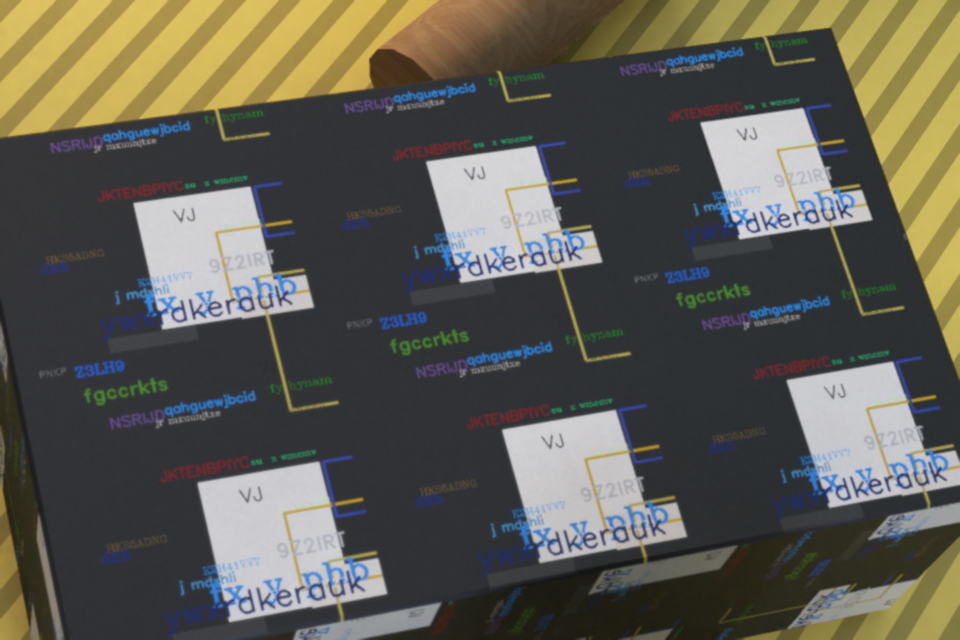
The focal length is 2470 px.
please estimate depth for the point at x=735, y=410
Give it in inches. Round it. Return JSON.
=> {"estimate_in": 17}
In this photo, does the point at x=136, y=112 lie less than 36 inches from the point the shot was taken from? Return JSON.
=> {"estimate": true}
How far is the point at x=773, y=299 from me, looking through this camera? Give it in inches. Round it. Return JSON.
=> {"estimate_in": 17}
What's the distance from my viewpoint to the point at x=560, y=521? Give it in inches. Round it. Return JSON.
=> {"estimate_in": 16}
